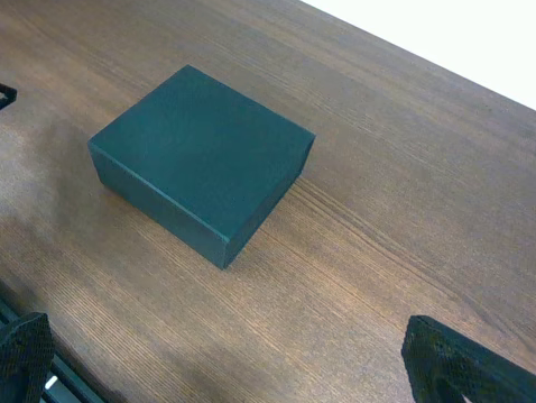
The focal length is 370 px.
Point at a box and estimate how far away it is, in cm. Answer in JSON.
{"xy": [200, 155], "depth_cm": 41.5}
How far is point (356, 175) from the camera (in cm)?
52.1
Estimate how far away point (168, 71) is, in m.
0.61
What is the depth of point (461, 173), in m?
0.54
